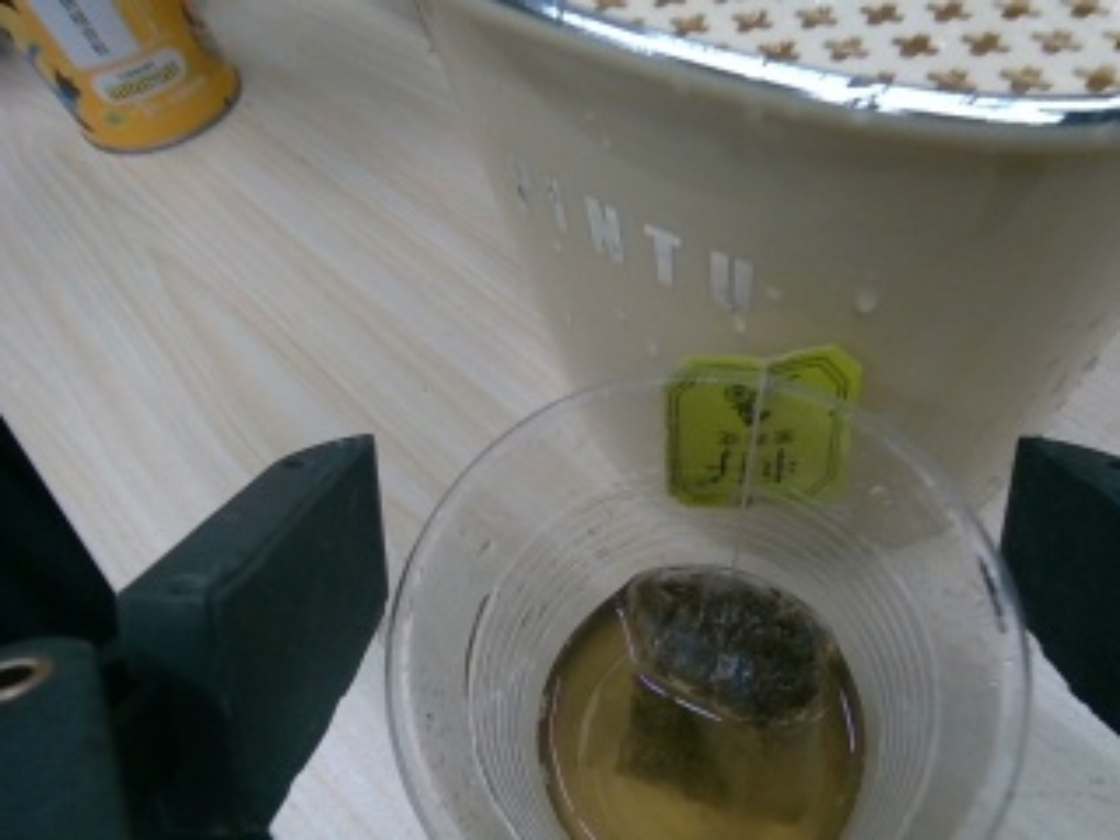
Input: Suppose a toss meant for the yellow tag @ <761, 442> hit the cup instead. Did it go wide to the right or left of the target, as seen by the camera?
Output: left
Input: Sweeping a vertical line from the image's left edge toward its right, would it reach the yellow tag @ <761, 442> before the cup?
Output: no
